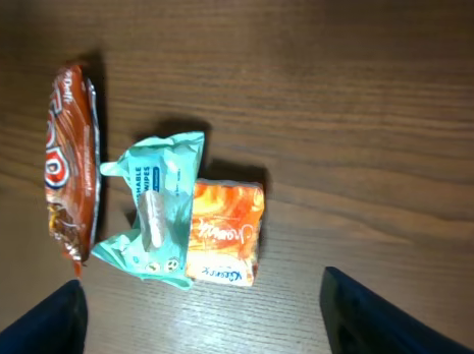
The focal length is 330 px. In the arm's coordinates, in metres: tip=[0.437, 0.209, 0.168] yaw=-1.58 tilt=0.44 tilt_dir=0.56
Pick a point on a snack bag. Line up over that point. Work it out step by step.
Snack bag: at (229, 201)
Going straight down, the gripper lands at: (245, 219)
Offset right in the image: about -0.010 m
Offset up in the image: about 0.013 m
Image right, in the arm's axes = (cos(yaw), sin(yaw)) = (cos(-1.58), sin(-1.58)) = (-0.009, -1.000)
Image up, in the arm's axes = (-sin(yaw), cos(yaw)) = (1.000, -0.009)
Move = offset right * image right + offset up * image up = -0.010 * (-0.009, -1.000) + 0.013 * (1.000, -0.009) = (0.013, 0.010) m
New position = tip + move = (0.437, 0.209) + (0.013, 0.010) = (0.450, 0.219) m
Distance to move = sqrt(0.013^2 + 0.010^2) = 0.016 m
Already lined up (within 0.02 m)? 0.016 < 0.02, so yes
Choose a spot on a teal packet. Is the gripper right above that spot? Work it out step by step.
Teal packet: at (157, 167)
Going straight down, the gripper lands at: (245, 219)
Offset right in the image: about -0.061 m
Offset up in the image: about 0.036 m
Image right, in the arm's axes = (cos(yaw), sin(yaw)) = (cos(-1.58), sin(-1.58)) = (-0.009, -1.000)
Image up, in the arm's axes = (-sin(yaw), cos(yaw)) = (1.000, -0.009)
Move = offset right * image right + offset up * image up = -0.061 * (-0.009, -1.000) + 0.036 * (1.000, -0.009) = (0.037, 0.061) m
New position = tip + move = (0.437, 0.209) + (0.037, 0.061) = (0.474, 0.270) m
Distance to move = sqrt(0.037^2 + 0.061^2) = 0.071 m
Lined up (within 0.02 m)? 0.071 >= 0.02, so no
